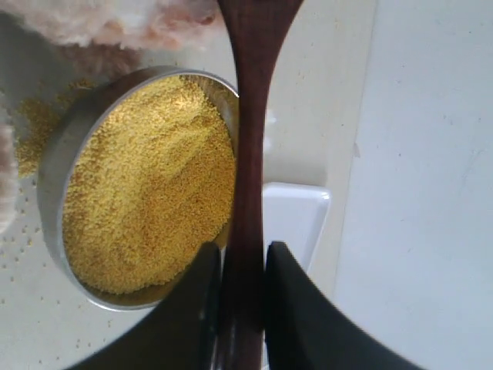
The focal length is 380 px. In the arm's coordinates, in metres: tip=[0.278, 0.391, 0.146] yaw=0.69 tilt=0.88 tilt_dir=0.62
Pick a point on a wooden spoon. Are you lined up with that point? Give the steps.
Wooden spoon: at (257, 23)
Going straight down, the gripper lands at: (72, 176)
Error right in the picture: about 0.013 m
Error up in the picture: about 0.072 m
Picture right, in the arm's axes = (cos(yaw), sin(yaw)) = (cos(0.69), sin(0.69)) = (0.771, 0.637)
Picture up, in the arm's axes = (-sin(yaw), cos(yaw)) = (-0.637, 0.771)
Move = error right * picture right + error up * picture up = 0.013 * (0.771, 0.637) + 0.072 * (-0.637, 0.771) = (-0.036, 0.064) m
Target = tip + move = (0.278, 0.391) + (-0.036, 0.064) = (0.242, 0.455) m
Distance to move = sqrt((-0.036)^2 + 0.064^2) = 0.073 m
Lined up (within 0.02 m)? 0.073 >= 0.02, so no
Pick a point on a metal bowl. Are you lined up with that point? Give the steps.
Metal bowl: at (89, 111)
Going straight down, the gripper lands at: (72, 176)
Error right in the picture: about 0.010 m
Error up in the picture: about 0.031 m
Picture right, in the arm's axes = (cos(yaw), sin(yaw)) = (cos(0.69), sin(0.69)) = (0.771, 0.637)
Picture up, in the arm's axes = (-sin(yaw), cos(yaw)) = (-0.637, 0.771)
Move = error right * picture right + error up * picture up = 0.010 * (0.771, 0.637) + 0.031 * (-0.637, 0.771) = (-0.012, 0.030) m
Target = tip + move = (0.278, 0.391) + (-0.012, 0.030) = (0.266, 0.421) m
Distance to move = sqrt((-0.012)^2 + 0.030^2) = 0.032 m
Lined up (within 0.02 m)? 0.032 >= 0.02, so no
